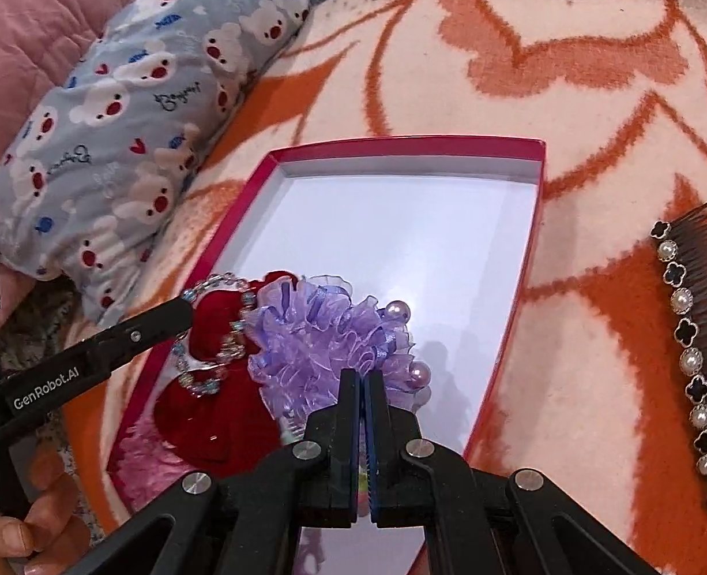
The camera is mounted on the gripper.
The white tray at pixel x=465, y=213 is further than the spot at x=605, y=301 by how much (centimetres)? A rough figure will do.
5 cm

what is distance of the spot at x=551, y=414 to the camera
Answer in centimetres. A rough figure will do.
12 cm

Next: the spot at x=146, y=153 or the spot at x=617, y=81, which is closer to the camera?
The spot at x=617, y=81

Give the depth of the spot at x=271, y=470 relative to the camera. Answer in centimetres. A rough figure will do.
7 cm

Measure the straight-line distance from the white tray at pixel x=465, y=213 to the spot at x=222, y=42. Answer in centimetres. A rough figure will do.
37 cm

